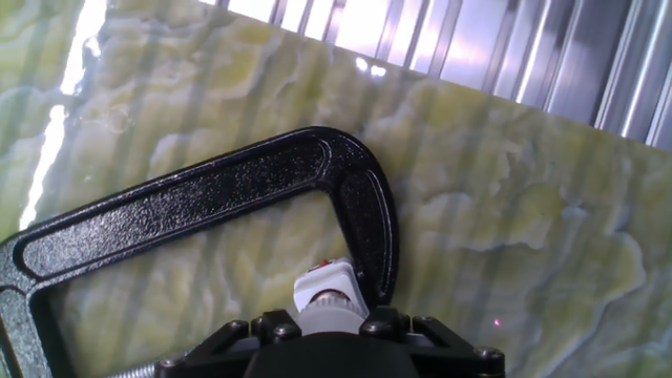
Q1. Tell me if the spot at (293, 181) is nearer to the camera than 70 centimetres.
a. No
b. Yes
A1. b

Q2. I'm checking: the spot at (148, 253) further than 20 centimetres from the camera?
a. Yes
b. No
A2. a

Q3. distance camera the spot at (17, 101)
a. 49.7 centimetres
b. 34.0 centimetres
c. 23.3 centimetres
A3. b

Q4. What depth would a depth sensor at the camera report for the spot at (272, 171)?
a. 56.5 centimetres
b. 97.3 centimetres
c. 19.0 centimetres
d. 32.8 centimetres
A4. d

